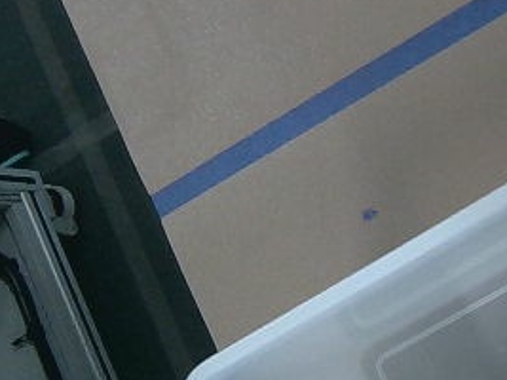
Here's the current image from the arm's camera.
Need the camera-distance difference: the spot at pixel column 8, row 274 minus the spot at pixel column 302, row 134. That's about 0.95 m.
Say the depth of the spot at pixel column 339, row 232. 0.32 m or so.
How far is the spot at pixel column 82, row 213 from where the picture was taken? I'd say 1.37 m.
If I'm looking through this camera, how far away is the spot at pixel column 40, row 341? Somewhere near 1.25 m.
